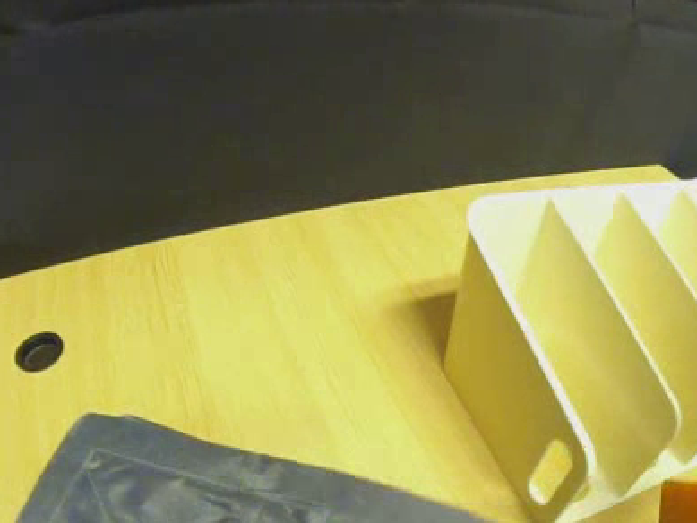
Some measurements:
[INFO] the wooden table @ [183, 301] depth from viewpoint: 23.8 inches
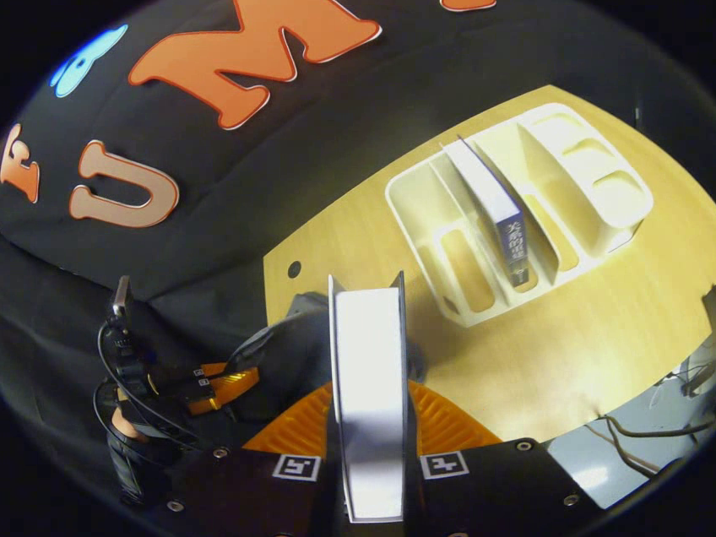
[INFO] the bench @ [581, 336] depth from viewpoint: 11.6 inches
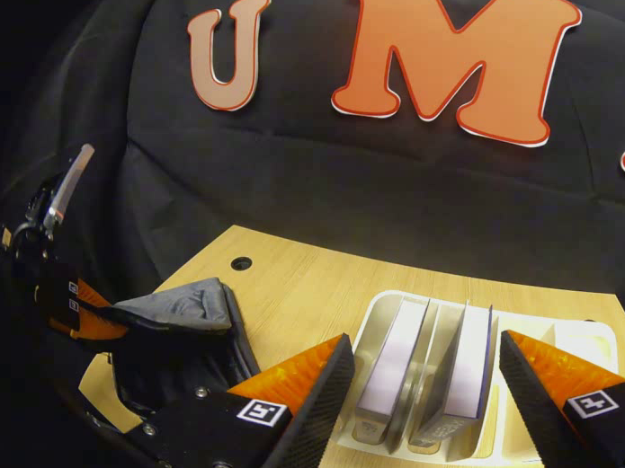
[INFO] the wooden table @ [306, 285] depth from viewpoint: 25.0 inches
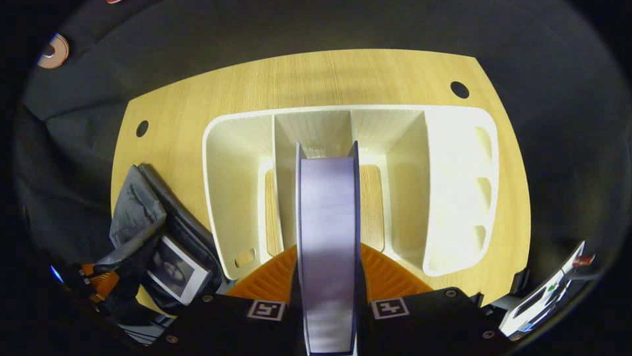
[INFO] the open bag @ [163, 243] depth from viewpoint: 13.5 inches
